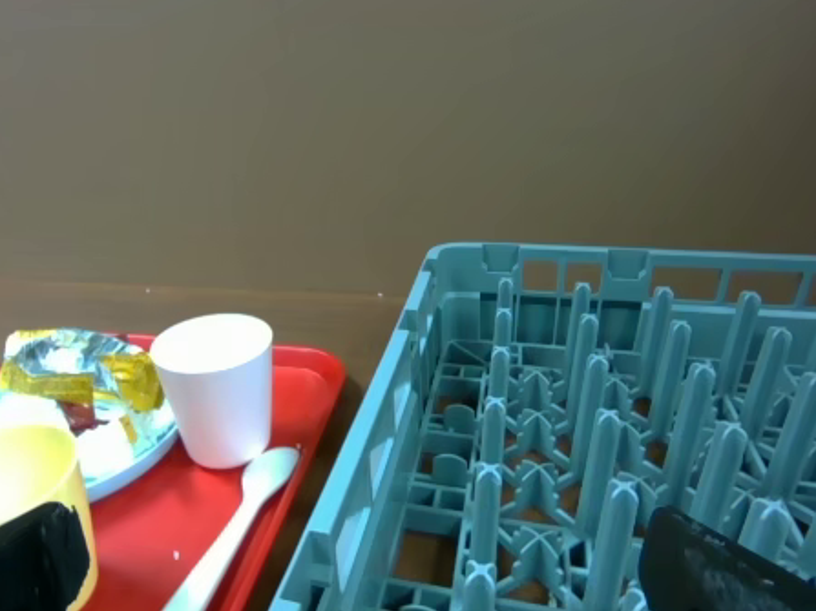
If the hand keeps moving straight where it points, how far until the fingertips are level with the red tray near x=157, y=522, in cm?
It's 19.2 cm.
Tell me the gap between the fingertips and the spoon. In cm, please.
About 28.8 cm straight-line.
Looking down from my wrist, is the red tray off to my left?
yes
